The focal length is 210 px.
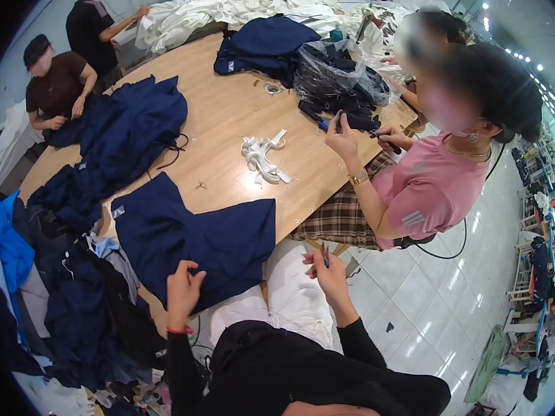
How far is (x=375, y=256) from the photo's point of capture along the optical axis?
148.6cm

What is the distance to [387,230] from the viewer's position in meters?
0.504

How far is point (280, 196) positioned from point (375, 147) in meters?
0.460

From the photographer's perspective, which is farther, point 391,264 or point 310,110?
point 391,264

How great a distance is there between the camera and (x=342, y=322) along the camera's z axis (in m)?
0.428

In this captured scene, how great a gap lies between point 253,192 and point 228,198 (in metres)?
0.080

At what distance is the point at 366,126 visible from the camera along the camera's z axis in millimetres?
562

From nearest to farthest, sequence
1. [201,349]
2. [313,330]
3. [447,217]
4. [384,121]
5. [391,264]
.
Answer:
[447,217] → [313,330] → [384,121] → [201,349] → [391,264]

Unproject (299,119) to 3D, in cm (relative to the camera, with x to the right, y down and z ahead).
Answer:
(8.1, -34.5, 77.5)

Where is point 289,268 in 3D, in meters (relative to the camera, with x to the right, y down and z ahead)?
(0.035, 0.192, 0.664)

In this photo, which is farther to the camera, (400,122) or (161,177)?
(400,122)

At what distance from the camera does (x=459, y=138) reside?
333 millimetres

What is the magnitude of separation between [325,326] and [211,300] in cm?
34.2

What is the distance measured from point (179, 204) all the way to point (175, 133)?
263mm

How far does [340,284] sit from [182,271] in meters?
0.364

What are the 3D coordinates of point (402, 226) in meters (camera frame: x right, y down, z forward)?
(0.282, 0.042, 0.426)

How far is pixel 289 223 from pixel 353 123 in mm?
356

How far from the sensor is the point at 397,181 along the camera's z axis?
480mm

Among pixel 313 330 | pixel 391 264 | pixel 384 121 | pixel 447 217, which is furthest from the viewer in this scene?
pixel 391 264

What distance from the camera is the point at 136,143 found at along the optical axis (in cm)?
56.8

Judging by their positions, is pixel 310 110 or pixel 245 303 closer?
pixel 245 303

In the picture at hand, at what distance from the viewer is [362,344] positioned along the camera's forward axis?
39.6 cm

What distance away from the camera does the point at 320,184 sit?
69.6cm
